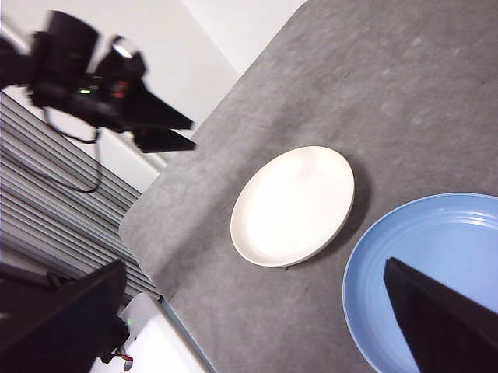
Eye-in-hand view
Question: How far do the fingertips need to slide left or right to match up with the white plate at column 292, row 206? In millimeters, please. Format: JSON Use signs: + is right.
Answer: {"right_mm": 55}

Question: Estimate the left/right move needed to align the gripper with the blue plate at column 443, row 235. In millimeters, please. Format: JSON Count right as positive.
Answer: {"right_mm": 189}

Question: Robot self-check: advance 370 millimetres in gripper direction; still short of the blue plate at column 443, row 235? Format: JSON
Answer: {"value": false}

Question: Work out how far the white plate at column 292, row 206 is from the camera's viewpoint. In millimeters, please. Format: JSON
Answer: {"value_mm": 507}

